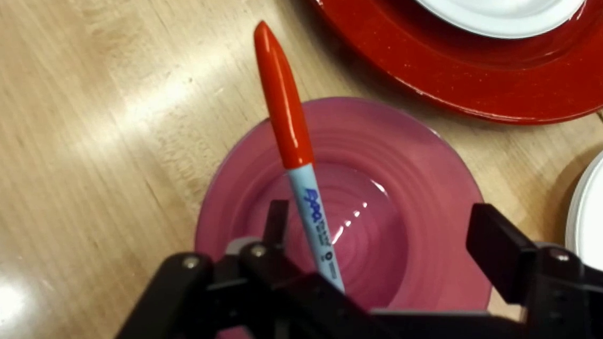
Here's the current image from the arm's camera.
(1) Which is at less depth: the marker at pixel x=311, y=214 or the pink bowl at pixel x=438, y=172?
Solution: The marker
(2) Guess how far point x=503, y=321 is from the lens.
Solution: Roughly 9 centimeters
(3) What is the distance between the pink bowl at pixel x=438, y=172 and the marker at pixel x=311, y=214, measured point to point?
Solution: Roughly 7 centimeters
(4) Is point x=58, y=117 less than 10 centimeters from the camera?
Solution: No
